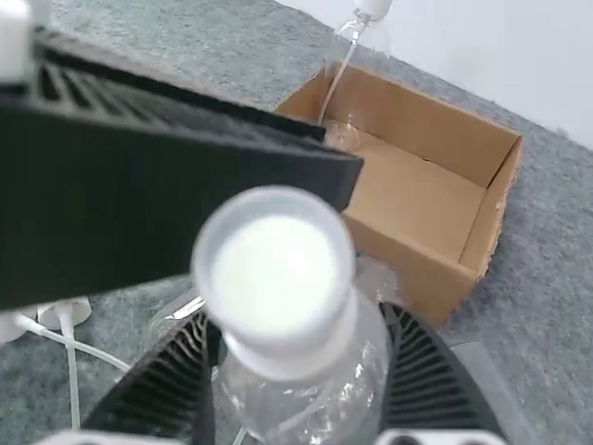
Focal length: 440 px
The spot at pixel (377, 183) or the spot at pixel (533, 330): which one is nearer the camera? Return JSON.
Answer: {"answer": "spot at pixel (533, 330)"}
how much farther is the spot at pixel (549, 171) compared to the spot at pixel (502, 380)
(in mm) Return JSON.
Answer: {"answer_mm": 127}
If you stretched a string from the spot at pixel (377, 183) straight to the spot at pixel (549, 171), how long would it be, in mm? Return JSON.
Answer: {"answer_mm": 156}
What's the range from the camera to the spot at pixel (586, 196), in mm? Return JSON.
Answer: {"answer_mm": 371}
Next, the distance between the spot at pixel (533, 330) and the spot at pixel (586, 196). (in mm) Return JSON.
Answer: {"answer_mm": 154}
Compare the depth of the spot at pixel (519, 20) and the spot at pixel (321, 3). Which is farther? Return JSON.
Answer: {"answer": "spot at pixel (321, 3)"}
